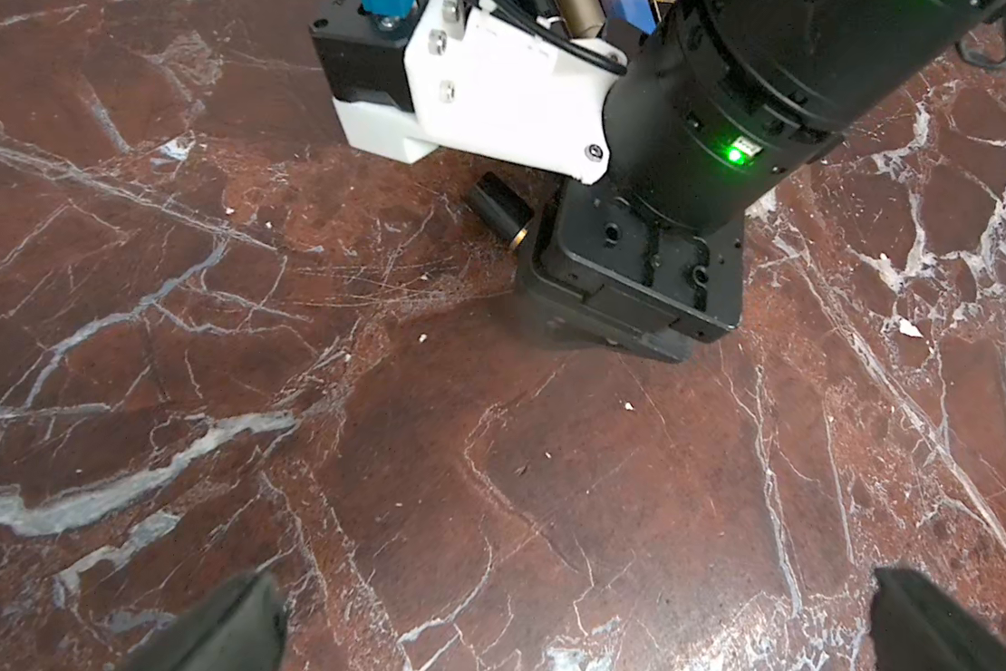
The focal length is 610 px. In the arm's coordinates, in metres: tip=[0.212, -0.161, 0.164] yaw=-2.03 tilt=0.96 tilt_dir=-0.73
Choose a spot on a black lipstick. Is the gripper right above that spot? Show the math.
Black lipstick: pixel (501, 208)
Where the gripper would land: (421, 581)
Offset right in the picture ~ 0.017 m
Offset up in the picture ~ 0.141 m
Picture right, in the arm's axes = (cos(yaw), sin(yaw)) = (cos(-2.03), sin(-2.03)) = (-0.443, -0.896)
Picture up, in the arm's axes = (-sin(yaw), cos(yaw)) = (0.896, -0.443)
Move = offset right * picture right + offset up * picture up = 0.017 * (-0.443, -0.896) + 0.141 * (0.896, -0.443) = (0.119, -0.078) m
New position = tip + move = (0.212, -0.161) + (0.119, -0.078) = (0.331, -0.239) m
Distance to move = sqrt(0.119**2 + (-0.078)**2) = 0.142 m
Lined up (within 0.02 m)? 0.142 >= 0.02, so no
